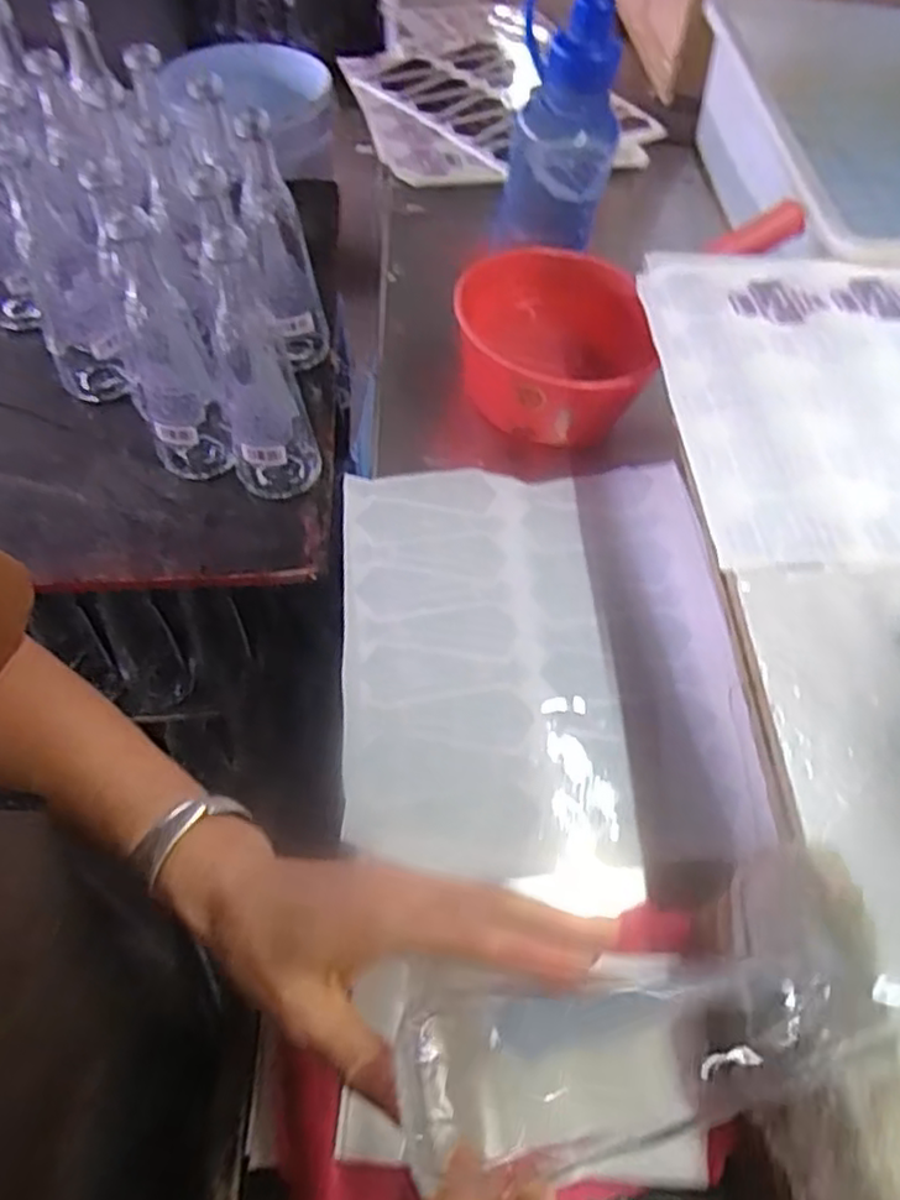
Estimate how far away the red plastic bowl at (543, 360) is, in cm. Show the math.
Edge pixels: (460, 347), (655, 348)
Actual size ≈ 16.1 cm
Size in pixels = √((655 − 460)² + (348 − 347)²) = 195 px
Focal length ≈ 800 px
Depth = focal length × actual size ÷ size in pixels = 800 × 16.1 ÷ 195 = 66.1 cm
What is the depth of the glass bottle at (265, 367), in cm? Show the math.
Edge pixels: (212, 227), (289, 499)
Actual size ≈ 21.3 cm
Size in pixels = √((289 − 212)² + (499 − 227)²) = 283 px
Depth = focal length × actual size ÷ size in pixels = 800 × 21.3 ÷ 283 = 60.2 cm
